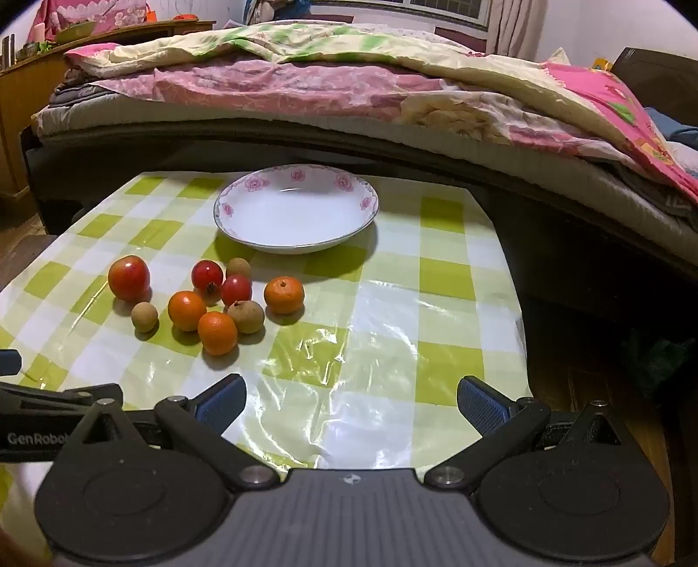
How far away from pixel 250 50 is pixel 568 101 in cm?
46.0

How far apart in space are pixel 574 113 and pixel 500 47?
2322 millimetres

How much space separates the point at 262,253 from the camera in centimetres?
32.2

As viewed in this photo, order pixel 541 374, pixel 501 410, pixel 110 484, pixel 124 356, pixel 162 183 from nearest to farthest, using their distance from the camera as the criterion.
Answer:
pixel 110 484 < pixel 501 410 < pixel 124 356 < pixel 162 183 < pixel 541 374

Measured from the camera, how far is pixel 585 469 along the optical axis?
46mm

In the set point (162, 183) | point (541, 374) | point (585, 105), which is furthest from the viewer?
point (541, 374)

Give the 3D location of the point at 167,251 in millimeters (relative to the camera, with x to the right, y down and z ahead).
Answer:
(-202, -56, 313)

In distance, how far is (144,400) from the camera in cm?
19.6

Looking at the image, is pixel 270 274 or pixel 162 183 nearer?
pixel 270 274

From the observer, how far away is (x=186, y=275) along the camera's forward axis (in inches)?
11.44

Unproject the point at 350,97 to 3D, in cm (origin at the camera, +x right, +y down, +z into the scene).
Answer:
(-0.2, -24.9, 33.7)

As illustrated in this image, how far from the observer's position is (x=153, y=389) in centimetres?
20.4

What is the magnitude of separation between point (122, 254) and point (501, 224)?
484 mm

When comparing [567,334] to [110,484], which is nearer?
[110,484]

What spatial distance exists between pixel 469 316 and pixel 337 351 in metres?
0.124

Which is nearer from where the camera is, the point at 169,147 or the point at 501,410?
the point at 501,410

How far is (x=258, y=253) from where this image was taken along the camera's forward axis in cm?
32.2

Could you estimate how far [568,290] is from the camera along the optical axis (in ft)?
1.466

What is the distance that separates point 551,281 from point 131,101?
30.10 inches

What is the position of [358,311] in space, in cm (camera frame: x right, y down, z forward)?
(0.6, 0.8, 27.7)

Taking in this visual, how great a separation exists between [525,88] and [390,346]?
38.9 centimetres

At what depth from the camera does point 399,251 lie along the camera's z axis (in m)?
0.340

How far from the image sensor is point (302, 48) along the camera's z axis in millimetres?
384
